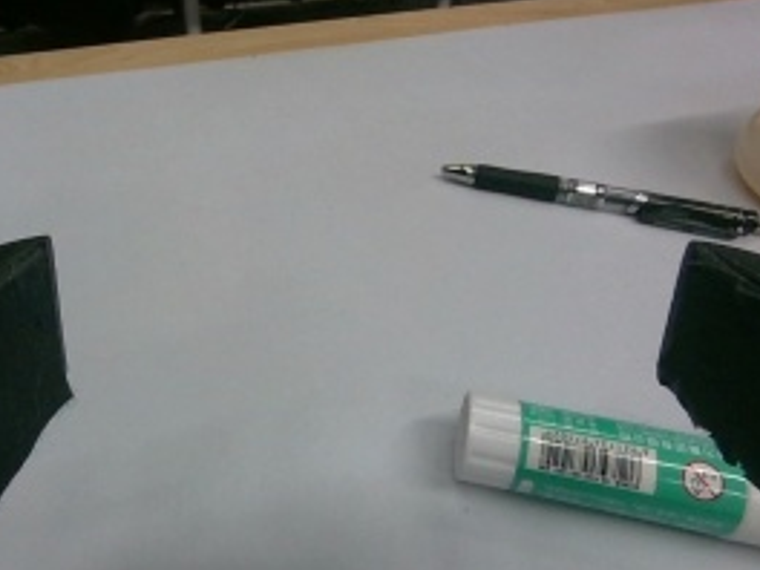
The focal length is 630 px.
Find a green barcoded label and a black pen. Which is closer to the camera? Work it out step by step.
Green barcoded label: at (617, 459), depth ≈ 16.5 cm
Black pen: at (603, 197), depth ≈ 28.8 cm
Comparison: 16.5 < 28.8
Answer: green barcoded label
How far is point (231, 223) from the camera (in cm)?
27.8
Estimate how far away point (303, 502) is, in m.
0.18
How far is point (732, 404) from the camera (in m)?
0.08
